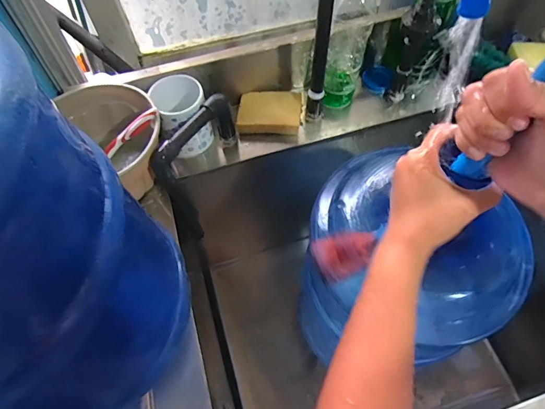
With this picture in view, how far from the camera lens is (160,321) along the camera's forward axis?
39.2 cm

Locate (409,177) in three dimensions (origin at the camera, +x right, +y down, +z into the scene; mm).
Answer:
(125, -25, 362)

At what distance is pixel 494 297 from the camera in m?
0.448

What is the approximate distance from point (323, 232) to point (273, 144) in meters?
0.245

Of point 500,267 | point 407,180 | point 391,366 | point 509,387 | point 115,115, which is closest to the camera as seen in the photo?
point 391,366

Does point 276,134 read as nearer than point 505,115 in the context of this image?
No

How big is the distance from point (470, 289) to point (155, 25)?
0.628 m

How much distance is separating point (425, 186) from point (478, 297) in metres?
0.192

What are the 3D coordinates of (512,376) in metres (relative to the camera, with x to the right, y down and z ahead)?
(0.461, 0.330, 0.756)

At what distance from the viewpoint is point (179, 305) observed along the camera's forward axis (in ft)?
1.440

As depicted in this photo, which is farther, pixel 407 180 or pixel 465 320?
pixel 465 320

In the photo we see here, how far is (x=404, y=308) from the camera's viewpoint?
34.1 centimetres

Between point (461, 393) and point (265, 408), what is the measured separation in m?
0.383

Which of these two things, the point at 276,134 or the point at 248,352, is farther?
the point at 248,352

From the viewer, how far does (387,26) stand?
0.641 metres

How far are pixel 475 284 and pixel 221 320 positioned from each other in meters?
0.527

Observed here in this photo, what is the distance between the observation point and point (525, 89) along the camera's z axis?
244 millimetres

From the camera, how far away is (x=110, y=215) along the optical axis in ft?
0.973

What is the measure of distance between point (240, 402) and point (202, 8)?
0.720 meters

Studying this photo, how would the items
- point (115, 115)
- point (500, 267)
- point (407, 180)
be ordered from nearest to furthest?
point (407, 180)
point (500, 267)
point (115, 115)

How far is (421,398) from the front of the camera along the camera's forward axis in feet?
2.413

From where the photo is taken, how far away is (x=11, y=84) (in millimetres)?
202

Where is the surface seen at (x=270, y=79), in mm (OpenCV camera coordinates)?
(-3, -208, 655)
